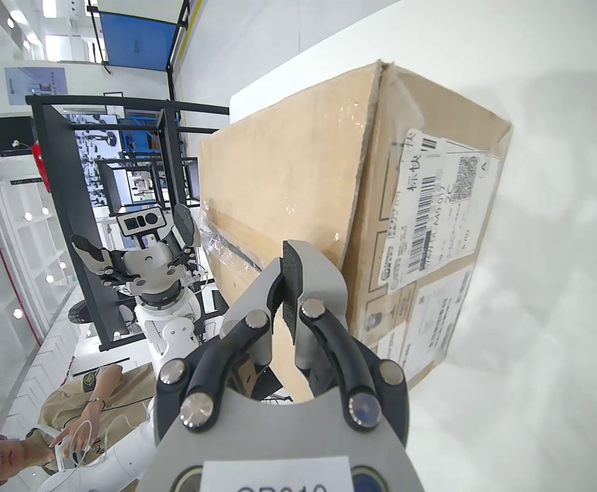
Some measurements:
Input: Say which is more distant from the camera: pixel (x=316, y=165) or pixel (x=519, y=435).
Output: Pixel (x=519, y=435).
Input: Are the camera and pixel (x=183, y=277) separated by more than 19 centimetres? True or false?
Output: True.
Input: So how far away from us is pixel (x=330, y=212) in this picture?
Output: 11.3 centimetres.
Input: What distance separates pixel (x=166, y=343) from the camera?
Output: 39.8 centimetres.
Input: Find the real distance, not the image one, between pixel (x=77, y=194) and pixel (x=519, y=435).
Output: 117.3 centimetres.
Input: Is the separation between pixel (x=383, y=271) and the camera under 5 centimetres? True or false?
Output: False.
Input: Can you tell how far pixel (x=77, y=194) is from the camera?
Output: 75.8 centimetres.
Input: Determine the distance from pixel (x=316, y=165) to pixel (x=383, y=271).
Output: 6.5 centimetres.
